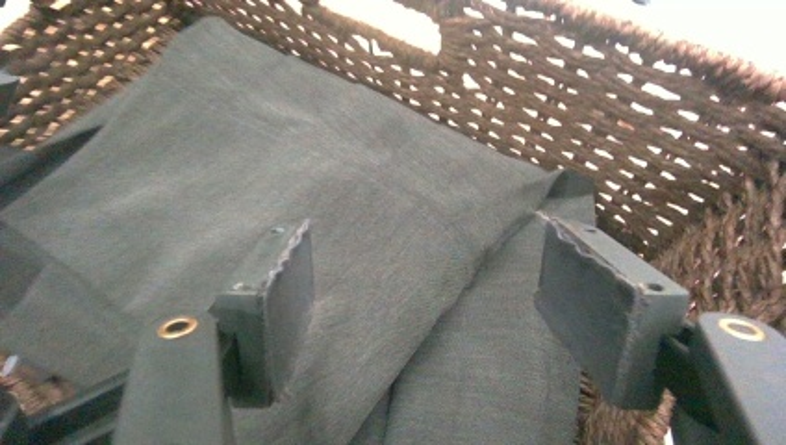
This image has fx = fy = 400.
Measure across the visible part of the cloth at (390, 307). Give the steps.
Actual span ≈ 26.6 cm
Opposite edges: (64, 165), (577, 389)
Apparent span = √((577 - 64)² + (389 - 165)²) = 560 px
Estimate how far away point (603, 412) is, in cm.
16.2
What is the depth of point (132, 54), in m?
0.29
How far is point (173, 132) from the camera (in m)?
0.21
